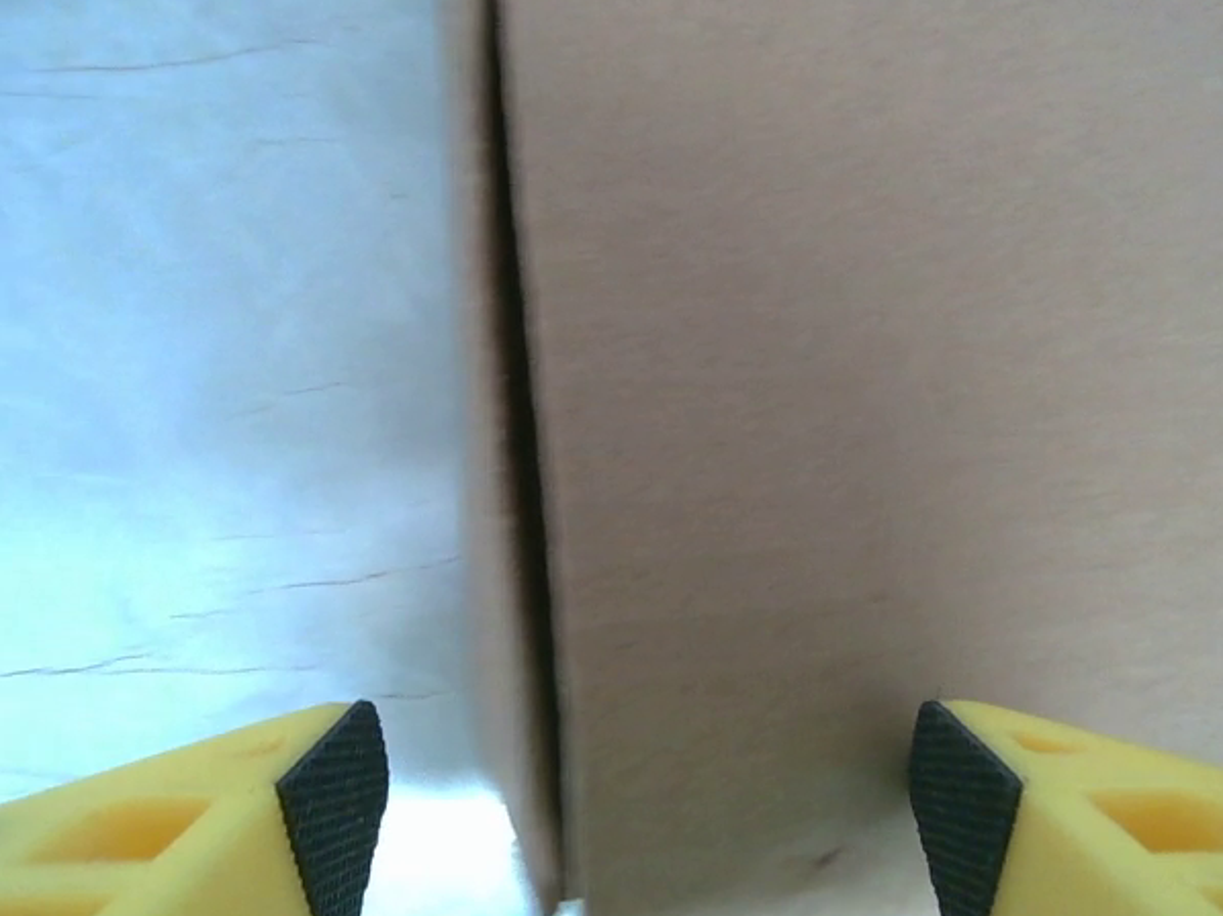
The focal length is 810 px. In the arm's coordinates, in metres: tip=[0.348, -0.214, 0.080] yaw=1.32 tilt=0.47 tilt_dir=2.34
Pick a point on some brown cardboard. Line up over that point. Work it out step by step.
Brown cardboard: at (896, 358)
Spot straight below the gripper: (608, 687)
Offset right in the image: about 0.043 m
Offset up in the image: about 0.045 m
Image right, in the arm's axes = (cos(yaw), sin(yaw)) = (cos(1.32), sin(1.32)) = (0.248, 0.969)
Image up, in the arm's axes = (-sin(yaw), cos(yaw)) = (-0.969, 0.248)
Move = offset right * image right + offset up * image up = 0.043 * (0.248, 0.969) + 0.045 * (-0.969, 0.248) = (-0.033, 0.053) m
Target = tip + move = (0.348, -0.214) + (-0.033, 0.053) = (0.315, -0.161) m
Length of the move = sqrt((-0.033)^2 + 0.053^2) = 0.062 m
Lined up to begin with (within 0.02 m)? 0.062 >= 0.02, so no
